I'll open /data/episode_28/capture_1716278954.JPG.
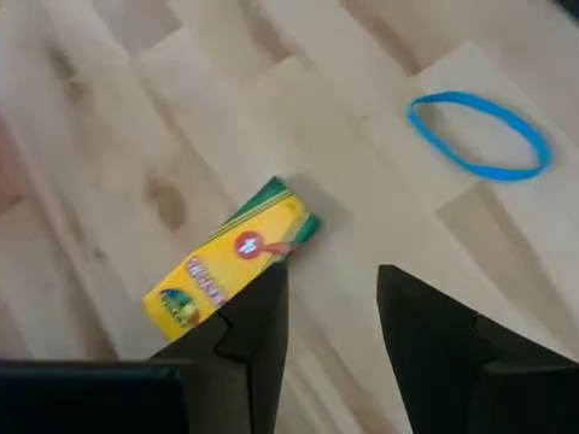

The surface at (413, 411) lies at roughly eight centimetres from the camera.
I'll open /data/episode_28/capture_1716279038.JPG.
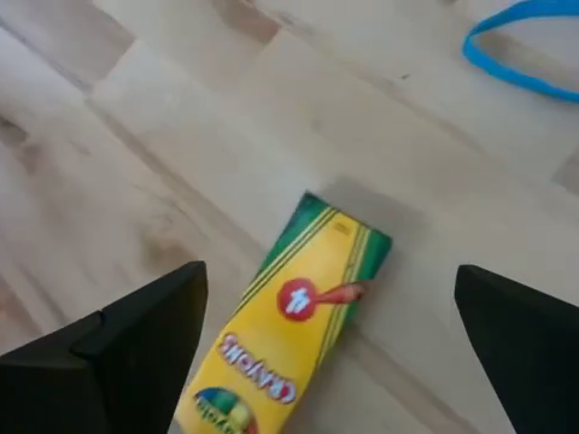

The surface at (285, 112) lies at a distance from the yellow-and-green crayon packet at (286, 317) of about nine centimetres.
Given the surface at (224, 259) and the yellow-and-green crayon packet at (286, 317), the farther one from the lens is the surface at (224, 259).
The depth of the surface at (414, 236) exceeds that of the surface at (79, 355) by eight centimetres.
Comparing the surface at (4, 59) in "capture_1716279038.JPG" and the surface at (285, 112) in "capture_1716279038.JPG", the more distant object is the surface at (4, 59) in "capture_1716279038.JPG".
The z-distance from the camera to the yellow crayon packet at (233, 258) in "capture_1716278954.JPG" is twenty centimetres.
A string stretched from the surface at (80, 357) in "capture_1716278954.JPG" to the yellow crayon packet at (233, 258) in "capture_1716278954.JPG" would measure ten centimetres.
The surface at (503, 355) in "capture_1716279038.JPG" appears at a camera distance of nine centimetres.
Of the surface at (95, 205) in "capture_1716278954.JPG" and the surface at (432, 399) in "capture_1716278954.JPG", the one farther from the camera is the surface at (95, 205) in "capture_1716278954.JPG".
